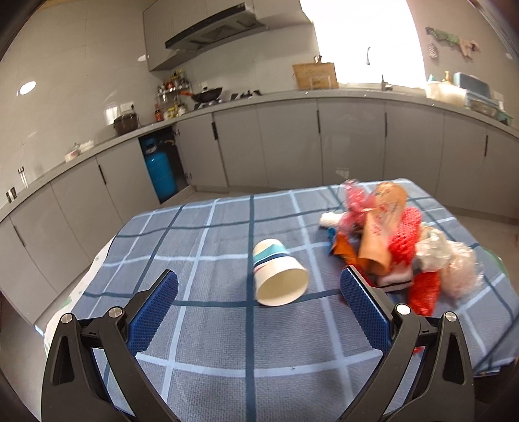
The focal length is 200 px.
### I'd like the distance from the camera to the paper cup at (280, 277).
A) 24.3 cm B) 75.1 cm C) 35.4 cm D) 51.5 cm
A

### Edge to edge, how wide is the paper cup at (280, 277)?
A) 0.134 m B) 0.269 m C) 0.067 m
C

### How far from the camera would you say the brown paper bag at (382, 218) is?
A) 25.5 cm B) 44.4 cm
A

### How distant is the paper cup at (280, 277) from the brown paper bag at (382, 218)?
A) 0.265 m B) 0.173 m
B

